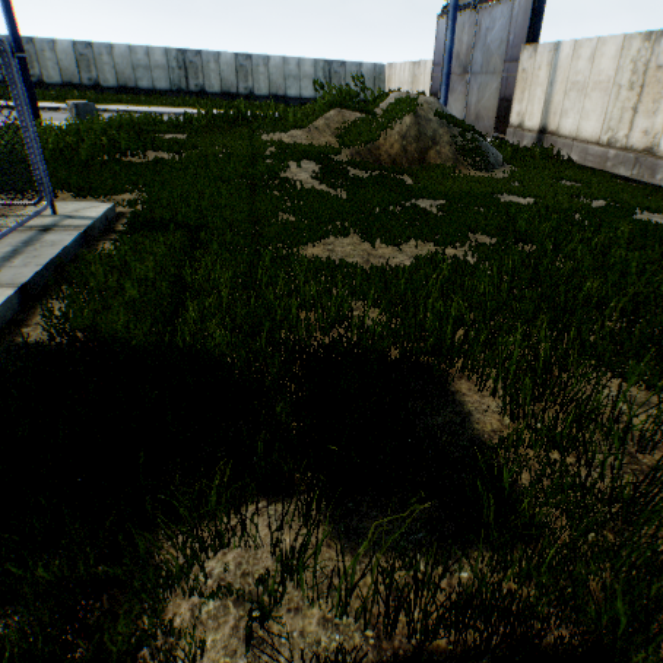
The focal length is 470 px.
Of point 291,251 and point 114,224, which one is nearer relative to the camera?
point 291,251

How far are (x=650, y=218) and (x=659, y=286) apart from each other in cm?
526

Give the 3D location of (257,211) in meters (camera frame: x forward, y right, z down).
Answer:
(7.53, -1.12, -1.90)

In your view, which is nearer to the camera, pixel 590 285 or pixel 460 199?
pixel 590 285

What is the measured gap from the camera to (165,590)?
217 cm

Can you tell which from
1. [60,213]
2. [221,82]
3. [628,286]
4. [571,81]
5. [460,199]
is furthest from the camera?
[221,82]

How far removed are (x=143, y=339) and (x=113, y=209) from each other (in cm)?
470

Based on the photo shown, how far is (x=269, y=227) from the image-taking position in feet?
23.1

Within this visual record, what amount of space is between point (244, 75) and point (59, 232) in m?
36.2

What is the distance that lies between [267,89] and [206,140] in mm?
29242

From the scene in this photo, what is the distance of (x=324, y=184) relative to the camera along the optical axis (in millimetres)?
9225

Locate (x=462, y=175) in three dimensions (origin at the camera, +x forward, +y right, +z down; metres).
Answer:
(12.29, 3.57, -4.22)

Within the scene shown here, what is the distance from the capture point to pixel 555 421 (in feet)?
9.25

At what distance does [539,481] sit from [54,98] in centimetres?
3611

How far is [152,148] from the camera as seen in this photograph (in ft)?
37.7

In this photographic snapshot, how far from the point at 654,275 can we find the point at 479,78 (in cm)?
2055

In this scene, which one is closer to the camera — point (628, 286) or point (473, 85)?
point (628, 286)

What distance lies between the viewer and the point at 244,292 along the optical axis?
16.2ft

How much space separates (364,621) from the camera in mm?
2038

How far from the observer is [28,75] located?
15170mm

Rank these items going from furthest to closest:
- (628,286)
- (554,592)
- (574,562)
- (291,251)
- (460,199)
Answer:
(460,199) → (291,251) → (628,286) → (574,562) → (554,592)

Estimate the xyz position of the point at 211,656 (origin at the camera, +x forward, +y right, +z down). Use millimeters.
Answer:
(2016, -486, 1345)

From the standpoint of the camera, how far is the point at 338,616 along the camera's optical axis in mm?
2108
